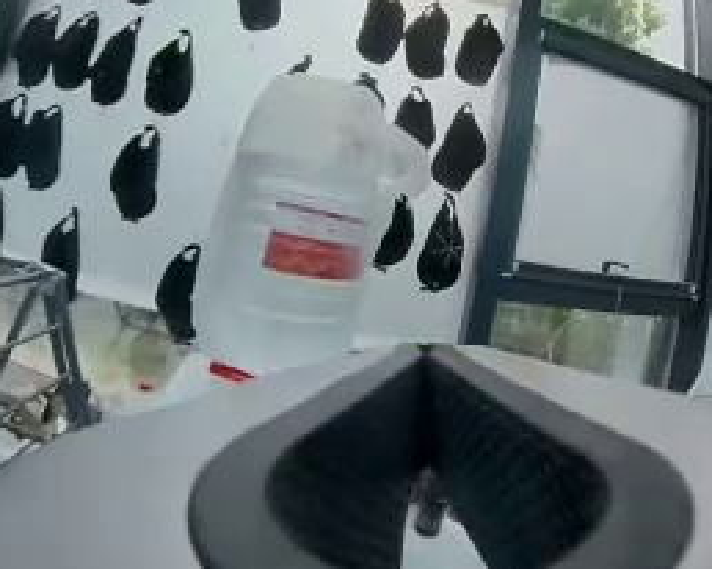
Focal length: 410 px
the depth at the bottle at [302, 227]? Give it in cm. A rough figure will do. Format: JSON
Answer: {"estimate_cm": 59}
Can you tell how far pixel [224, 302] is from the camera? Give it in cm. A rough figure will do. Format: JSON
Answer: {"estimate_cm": 62}
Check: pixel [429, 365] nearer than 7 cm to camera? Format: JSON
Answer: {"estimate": false}
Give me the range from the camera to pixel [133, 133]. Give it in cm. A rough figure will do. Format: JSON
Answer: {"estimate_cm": 111}
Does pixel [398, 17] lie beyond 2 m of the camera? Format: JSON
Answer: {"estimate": false}
